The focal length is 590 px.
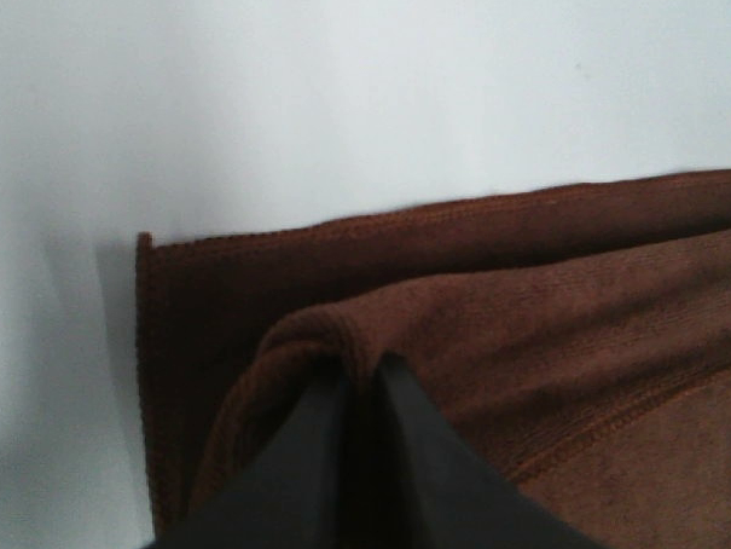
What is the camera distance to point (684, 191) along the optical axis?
0.23 meters

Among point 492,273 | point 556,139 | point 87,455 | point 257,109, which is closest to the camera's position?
point 87,455

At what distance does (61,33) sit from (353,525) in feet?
0.41

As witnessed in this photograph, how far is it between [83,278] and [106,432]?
0.113ft

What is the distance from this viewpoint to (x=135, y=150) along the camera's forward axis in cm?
14.1

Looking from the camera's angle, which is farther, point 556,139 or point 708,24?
point 708,24

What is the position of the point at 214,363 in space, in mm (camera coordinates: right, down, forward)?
(-35, 21, 141)

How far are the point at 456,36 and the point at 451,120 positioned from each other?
0.03m

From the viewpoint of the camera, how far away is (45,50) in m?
0.13

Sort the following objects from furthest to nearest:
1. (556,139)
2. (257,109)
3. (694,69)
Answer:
1. (694,69)
2. (556,139)
3. (257,109)

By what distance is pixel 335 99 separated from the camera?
0.542ft

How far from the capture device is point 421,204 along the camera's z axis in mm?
175

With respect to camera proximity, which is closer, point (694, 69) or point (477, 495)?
point (477, 495)

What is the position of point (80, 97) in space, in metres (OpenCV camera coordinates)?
(-0.066, -0.041, 0.136)

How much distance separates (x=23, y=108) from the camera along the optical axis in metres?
0.13

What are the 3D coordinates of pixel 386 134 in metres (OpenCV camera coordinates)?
(0.006, -0.041, 0.171)

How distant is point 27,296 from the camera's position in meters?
0.13

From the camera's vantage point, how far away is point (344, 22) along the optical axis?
0.17 metres

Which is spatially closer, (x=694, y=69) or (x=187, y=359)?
(x=187, y=359)

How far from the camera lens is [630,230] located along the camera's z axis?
0.22m

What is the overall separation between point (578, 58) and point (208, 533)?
19.8cm

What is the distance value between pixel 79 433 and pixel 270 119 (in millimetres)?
88

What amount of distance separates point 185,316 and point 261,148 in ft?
0.16
